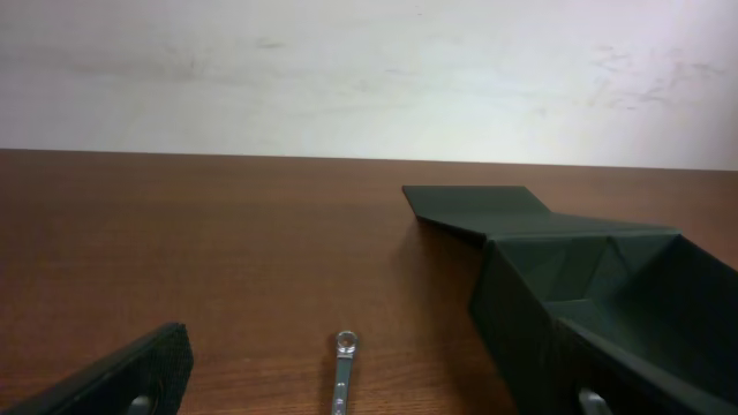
Seen from the wrist camera, the silver wrench is offset from the fingertips by 1.8 centimetres to the left.
The camera is separated from the silver wrench by 30.6 centimetres.
